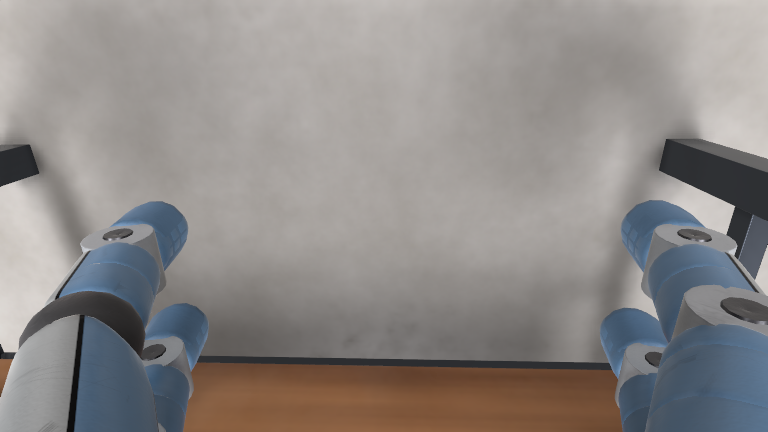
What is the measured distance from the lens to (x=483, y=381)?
0.211 metres

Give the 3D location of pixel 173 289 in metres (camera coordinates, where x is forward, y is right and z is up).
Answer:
(1.081, -0.547, -0.191)

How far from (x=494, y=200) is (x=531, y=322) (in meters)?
0.352

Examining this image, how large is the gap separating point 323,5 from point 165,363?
0.842m

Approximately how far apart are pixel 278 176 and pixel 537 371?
82.3 centimetres

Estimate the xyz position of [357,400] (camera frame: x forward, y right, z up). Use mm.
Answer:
(201, -13, -89)

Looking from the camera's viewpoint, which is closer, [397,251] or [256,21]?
[256,21]

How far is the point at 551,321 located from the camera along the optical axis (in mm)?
1063

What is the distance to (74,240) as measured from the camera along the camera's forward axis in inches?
41.00

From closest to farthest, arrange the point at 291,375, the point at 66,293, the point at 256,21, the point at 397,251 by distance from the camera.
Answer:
the point at 66,293 → the point at 291,375 → the point at 256,21 → the point at 397,251

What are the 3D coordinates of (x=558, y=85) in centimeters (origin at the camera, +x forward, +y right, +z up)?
(85.5, 35.8, 26.8)

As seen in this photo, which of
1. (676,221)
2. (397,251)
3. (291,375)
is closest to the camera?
(676,221)

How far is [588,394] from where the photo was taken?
20.2 centimetres

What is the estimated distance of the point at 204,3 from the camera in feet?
2.721

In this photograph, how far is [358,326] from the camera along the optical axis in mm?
1096

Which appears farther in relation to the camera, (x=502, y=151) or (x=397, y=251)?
(x=397, y=251)

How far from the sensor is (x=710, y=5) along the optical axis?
0.790 meters

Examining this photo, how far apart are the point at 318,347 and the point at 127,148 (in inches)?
26.63

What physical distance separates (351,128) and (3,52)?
0.752 metres

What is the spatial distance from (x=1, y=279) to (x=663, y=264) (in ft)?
4.832

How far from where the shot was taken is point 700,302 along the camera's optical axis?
72 millimetres

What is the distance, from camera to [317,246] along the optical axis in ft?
3.333

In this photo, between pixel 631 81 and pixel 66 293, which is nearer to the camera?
pixel 66 293
